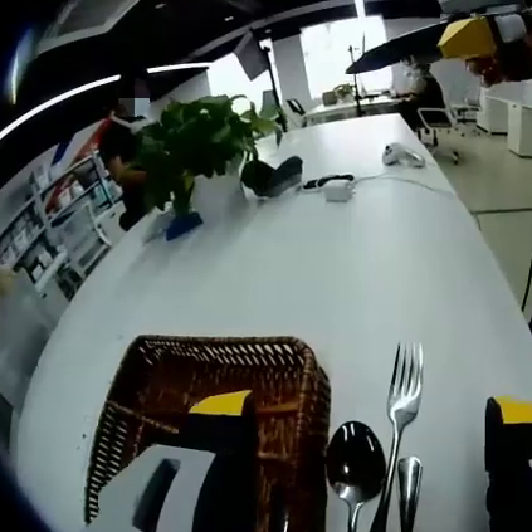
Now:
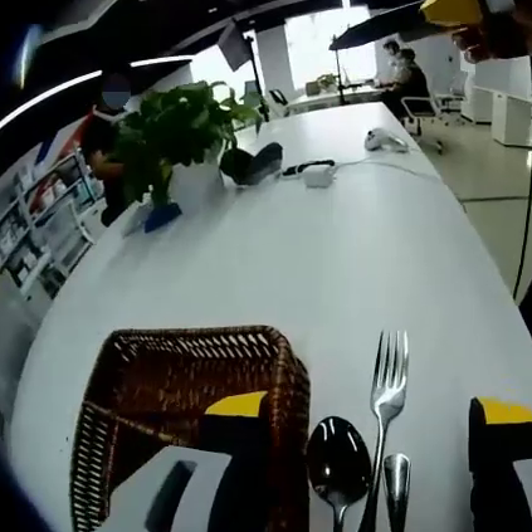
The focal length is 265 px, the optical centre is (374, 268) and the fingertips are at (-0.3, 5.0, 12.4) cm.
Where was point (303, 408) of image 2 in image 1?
[324, 413]
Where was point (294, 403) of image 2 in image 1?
[318, 408]
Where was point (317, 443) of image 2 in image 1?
[337, 444]
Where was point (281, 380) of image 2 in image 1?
[306, 387]
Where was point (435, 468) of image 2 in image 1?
[445, 479]
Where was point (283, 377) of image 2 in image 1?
[308, 385]
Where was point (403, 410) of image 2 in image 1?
[417, 416]
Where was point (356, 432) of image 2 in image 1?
[374, 435]
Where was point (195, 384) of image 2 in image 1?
[219, 389]
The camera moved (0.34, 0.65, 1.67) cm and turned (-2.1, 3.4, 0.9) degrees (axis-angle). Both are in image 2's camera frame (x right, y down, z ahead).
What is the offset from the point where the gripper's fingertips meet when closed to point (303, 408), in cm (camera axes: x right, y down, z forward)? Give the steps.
Same point in image 1: (324, 413)
Lens distortion: too large to triangulate
Depth by eye ~ 17.3 cm
Right of the camera ~ -5.3 cm
Down from the camera ~ 10.4 cm
Offset = (right, down, depth) - fingertips = (-5.3, 10.4, 17.3) - (-0.3, 5.0, 12.4) = (-5.0, 5.4, 4.9) cm
Would closing now pinch that exact spot? no
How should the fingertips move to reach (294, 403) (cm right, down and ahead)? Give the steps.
Same point in image 1: (318, 408)
Lens distortion: too large to triangulate
Depth by eye ~ 16.0 cm
Right of the camera ~ -5.5 cm
Down from the camera ~ 9.2 cm
Offset = (right, down, depth) - fingertips = (-5.5, 9.2, 16.0) - (-0.3, 5.0, 12.4) = (-5.2, 4.2, 3.6) cm
Would closing now pinch that exact spot? no
